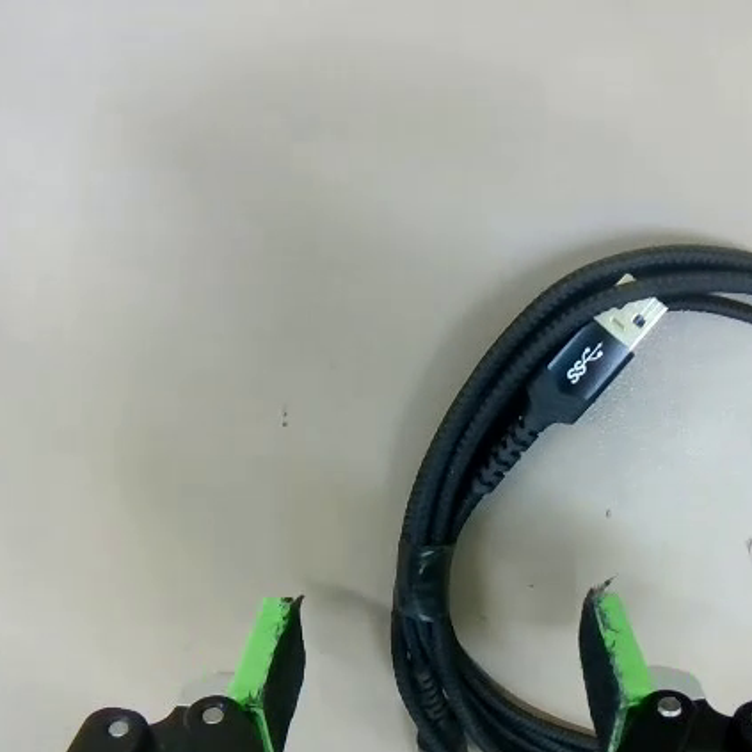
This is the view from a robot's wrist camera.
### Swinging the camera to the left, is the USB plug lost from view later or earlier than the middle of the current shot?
earlier

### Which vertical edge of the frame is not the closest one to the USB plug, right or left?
left

